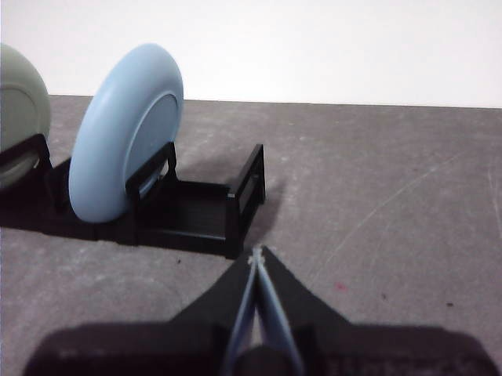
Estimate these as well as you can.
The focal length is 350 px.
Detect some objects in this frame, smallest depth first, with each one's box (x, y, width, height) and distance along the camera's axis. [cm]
1. light blue plate: [69, 44, 115, 178], 31.0 cm
2. black dish rack: [0, 134, 265, 124], 41.4 cm

